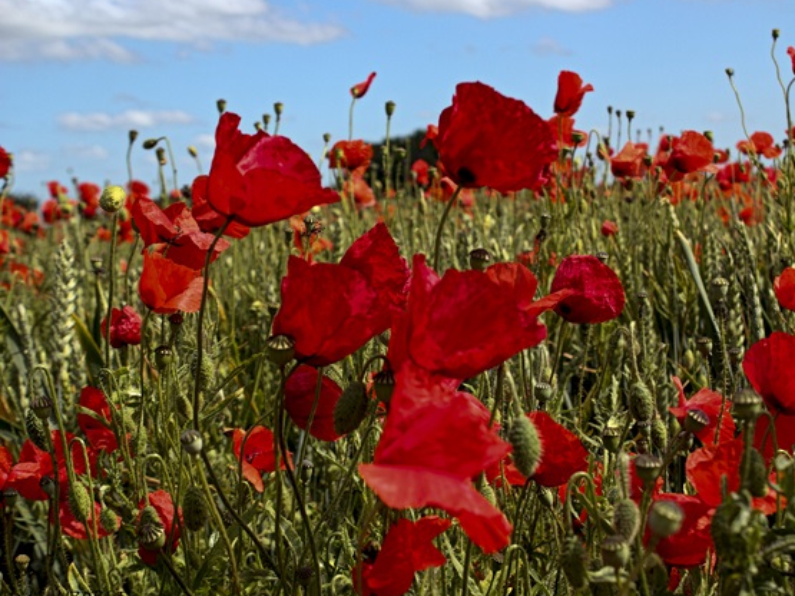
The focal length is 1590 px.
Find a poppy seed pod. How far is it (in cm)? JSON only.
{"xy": [524, 444], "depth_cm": 56.9}
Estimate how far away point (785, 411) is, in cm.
64.8
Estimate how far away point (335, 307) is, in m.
0.593
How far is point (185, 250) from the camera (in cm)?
80.5
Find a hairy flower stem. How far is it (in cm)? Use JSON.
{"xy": [441, 225], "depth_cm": 61.0}
